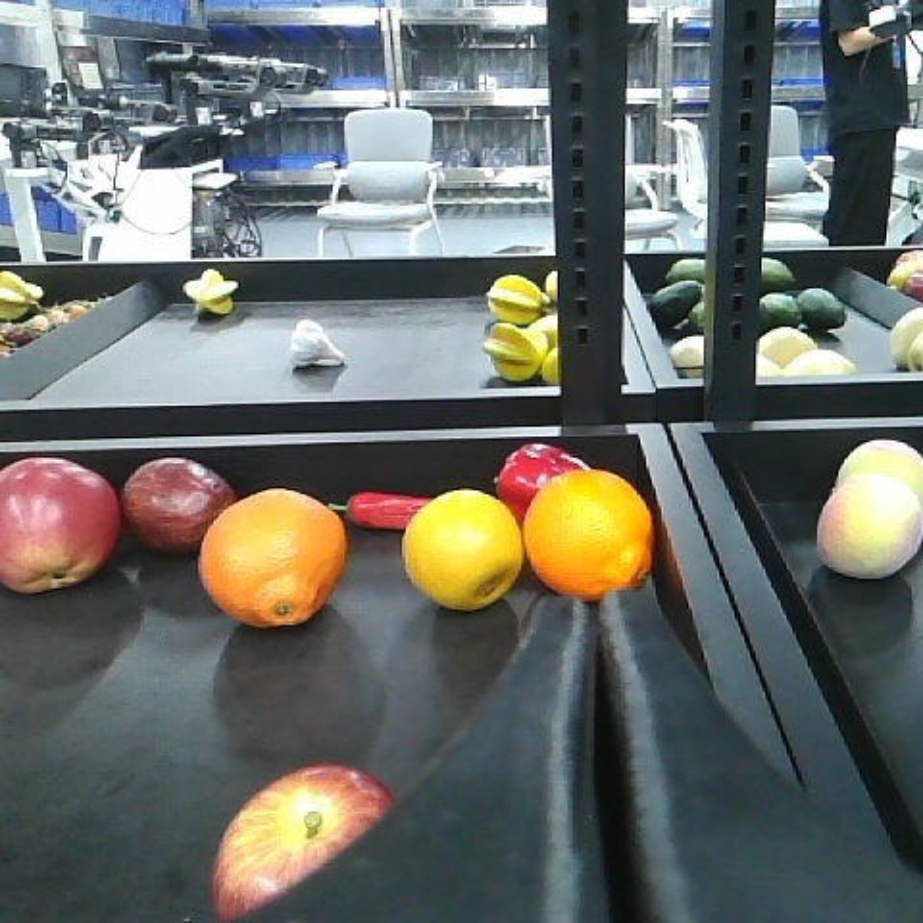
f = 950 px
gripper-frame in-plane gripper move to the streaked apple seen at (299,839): left by 11.5 cm, down by 22.4 cm
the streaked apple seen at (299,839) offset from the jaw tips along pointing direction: 19.4 cm
